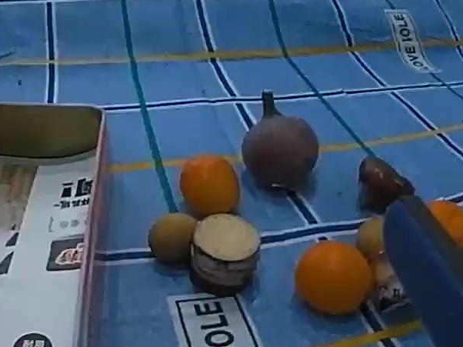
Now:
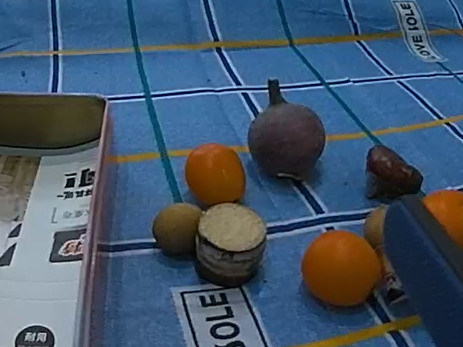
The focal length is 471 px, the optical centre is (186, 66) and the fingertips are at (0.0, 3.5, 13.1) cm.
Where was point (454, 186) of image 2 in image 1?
[446, 197]
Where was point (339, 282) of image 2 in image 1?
[332, 290]
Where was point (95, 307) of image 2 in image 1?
[93, 315]
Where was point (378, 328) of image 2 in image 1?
[370, 337]
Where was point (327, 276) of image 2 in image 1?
[320, 285]
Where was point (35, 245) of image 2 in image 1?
[33, 253]
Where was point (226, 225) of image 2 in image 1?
[221, 235]
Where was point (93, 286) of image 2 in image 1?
[91, 294]
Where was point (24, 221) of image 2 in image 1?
[21, 230]
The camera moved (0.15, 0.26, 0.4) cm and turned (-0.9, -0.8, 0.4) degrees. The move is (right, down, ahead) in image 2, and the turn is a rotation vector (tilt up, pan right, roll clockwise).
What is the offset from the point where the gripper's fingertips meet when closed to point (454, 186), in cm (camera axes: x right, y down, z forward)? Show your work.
Same point in image 1: (446, 197)
Lens distortion: too large to triangulate
Estimated depth: about 27.6 cm
Right of the camera: about 18.3 cm
Down from the camera: about 8.2 cm
Offset = (right, down, depth) - fingertips = (18.3, 8.2, 27.6) - (0.0, 3.5, 13.1) = (18.3, 4.7, 14.5) cm
Is that point where the fingertips would close? no
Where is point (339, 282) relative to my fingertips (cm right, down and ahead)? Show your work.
Same point in image 1: (332, 290)
Lens distortion: too large to triangulate
Estimated depth: about 19.2 cm
Right of the camera: about 7.0 cm
Down from the camera: about 9.9 cm
Offset = (right, down, depth) - fingertips = (7.0, 9.9, 19.2) - (0.0, 3.5, 13.1) = (7.0, 6.4, 6.1) cm
Is that point where the fingertips would close? no
